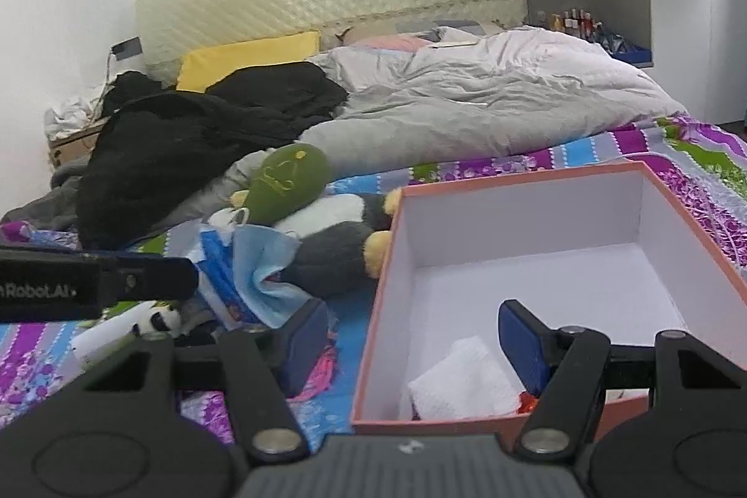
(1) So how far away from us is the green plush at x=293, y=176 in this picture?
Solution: Somewhere near 0.566 metres.
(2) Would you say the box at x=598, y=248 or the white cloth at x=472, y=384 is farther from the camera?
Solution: It's the box.
